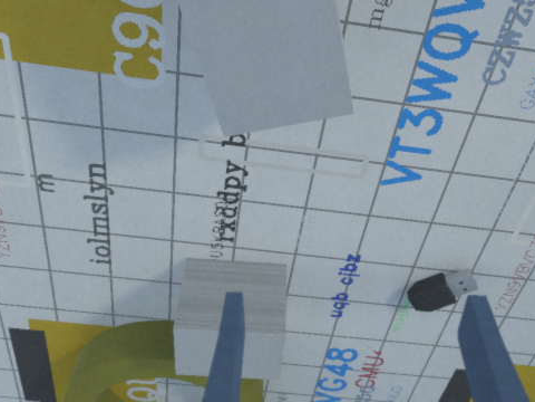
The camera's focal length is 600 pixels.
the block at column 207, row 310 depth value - 10.3 inches
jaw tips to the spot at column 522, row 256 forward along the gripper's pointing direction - 5.5 inches
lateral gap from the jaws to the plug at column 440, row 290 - 2.3 inches right
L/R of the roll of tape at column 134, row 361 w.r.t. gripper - Left
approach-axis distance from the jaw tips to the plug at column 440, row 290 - 5.1 inches
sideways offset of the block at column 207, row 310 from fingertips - 1.9 inches left
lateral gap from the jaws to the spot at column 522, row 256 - 3.8 inches right
